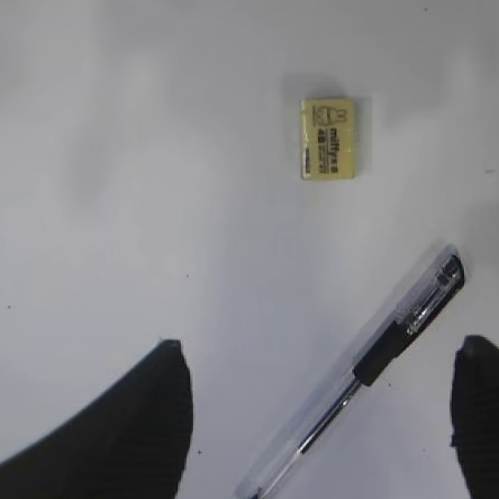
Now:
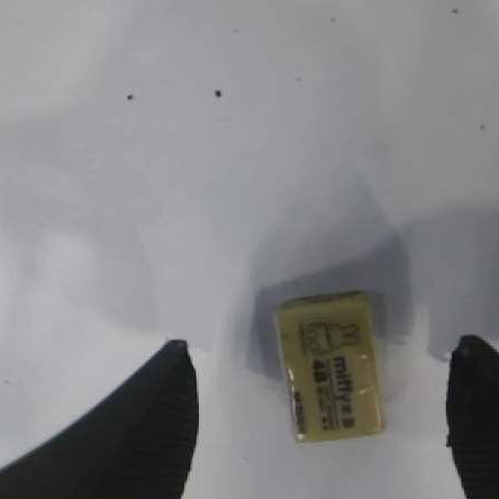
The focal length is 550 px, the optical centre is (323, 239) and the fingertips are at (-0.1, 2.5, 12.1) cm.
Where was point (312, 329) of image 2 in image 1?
[319, 110]
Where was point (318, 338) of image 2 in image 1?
[322, 116]
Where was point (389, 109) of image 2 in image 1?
out of view
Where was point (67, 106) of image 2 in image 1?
out of view
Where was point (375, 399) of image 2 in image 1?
[351, 157]
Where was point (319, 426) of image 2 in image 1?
[317, 170]
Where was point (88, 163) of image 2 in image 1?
out of view
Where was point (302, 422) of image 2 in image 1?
[308, 166]
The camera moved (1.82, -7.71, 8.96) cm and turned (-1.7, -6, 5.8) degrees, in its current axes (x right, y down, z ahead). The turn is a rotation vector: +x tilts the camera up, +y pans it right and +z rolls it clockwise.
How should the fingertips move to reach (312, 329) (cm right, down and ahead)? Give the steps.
In image 1: (319, 110)
Lens distortion: small
Corrected for the turn = (319, 110) rotated by (1.7, 6, -5.8) degrees = (363, 90)
Disparity in y = 90 - 329 = -239 px
Pixels from centre = 90 - 239 = -149 px
Depth = (focal length × move down - pixels from centre × move ahead) / disparity = (550 × (-7.71) - (-149) × 8.96) / (-239) = (-4240.5 - (-1335.04)) / (-239) = -2905.46 / (-239) = 12.2 cm
Right of the camera = (x - centre x) × depth / focal length = (312 - 323) × 12.2 / 550 = -0.2 cm
Down from the camera = (y - centre y) × depth / focal length = (329 - 239) × 12.2 / 550 = 2.0 cm
Offset = (right, down, depth) - fingertips = (-0.2, 2.0, 12.2) - (-0.1, 2.5, 12.1) = (-0.1, -0.5, 0.1) cm
Between the fingers? yes
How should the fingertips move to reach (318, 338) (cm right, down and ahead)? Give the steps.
In image 1: (322, 116)
Lens distortion: small
Corrected for the turn = (322, 116) rotated by (1.7, 6, -5.8) degrees = (366, 96)
Disparity in y = 96 - 338 = -242 px
Pixels from centre = 96 - 239 = -143 px
Depth = (focal length × move down - pixels from centre × move ahead) / disparity = (550 × (-7.71) - (-143) × 8.96) / (-242) = (-4240.5 - (-1281.28)) / (-242) = -2959.22 / (-242) = 12.2 cm
Right of the camera = (x - centre x) × depth / focal length = (318 - 323) × 12.2 / 550 = -0.1 cm
Down from the camera = (y - centre y) × depth / focal length = (338 - 239) × 12.2 / 550 = 2.2 cm
Offset = (right, down, depth) - fingertips = (-0.1, 2.2, 12.2) - (-0.1, 2.5, 12.1) = (0.0, -0.3, 0.1) cm
Between the fingers? yes
